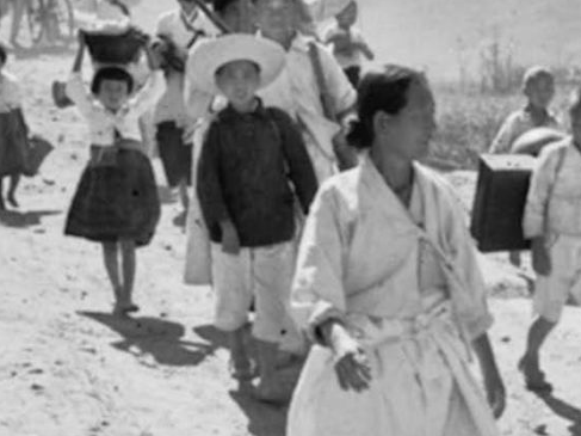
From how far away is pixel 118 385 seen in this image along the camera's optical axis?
8.08 m

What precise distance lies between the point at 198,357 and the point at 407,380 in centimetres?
400

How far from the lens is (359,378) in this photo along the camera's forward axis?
4674 mm

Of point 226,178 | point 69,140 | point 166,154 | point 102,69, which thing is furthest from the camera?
point 69,140

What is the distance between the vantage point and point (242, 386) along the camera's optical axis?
27.1 feet

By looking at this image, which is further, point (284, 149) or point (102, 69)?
point (102, 69)

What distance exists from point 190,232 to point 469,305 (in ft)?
11.6

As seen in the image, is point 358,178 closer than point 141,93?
Yes

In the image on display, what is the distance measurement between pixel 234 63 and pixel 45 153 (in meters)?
6.53

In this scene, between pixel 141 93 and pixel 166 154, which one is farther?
pixel 166 154

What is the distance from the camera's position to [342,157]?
7.95 meters

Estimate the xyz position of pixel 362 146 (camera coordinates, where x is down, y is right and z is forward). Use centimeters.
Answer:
(-20, 20, 507)

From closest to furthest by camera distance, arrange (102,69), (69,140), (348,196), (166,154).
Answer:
(348,196) < (102,69) < (166,154) < (69,140)

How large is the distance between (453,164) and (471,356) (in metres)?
11.2

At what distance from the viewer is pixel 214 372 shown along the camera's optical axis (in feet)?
28.3

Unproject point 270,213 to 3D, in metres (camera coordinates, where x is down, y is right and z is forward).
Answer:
(-0.02, -0.09, 7.67)

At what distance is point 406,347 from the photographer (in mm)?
5008

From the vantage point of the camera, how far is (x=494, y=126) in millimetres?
18733

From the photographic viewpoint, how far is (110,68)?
10.1 metres

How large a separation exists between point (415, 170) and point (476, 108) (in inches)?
660

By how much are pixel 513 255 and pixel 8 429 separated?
5.63m

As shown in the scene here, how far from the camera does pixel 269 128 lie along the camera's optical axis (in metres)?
7.62

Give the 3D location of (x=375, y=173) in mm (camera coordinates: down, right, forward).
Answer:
(-123, 236, 5029)
